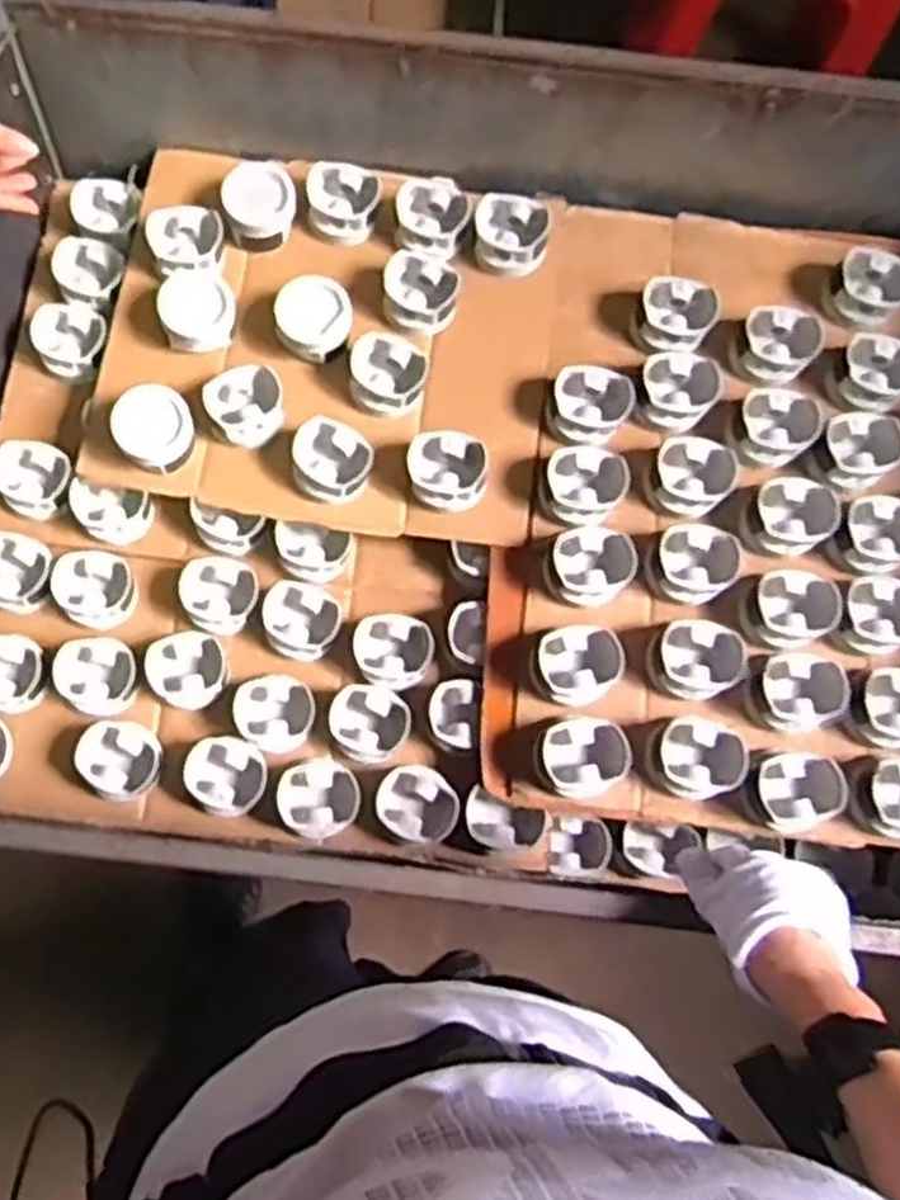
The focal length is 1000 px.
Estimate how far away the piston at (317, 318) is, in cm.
102.2
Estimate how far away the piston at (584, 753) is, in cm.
92.1
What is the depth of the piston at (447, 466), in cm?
98.6
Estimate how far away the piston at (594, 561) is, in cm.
95.5
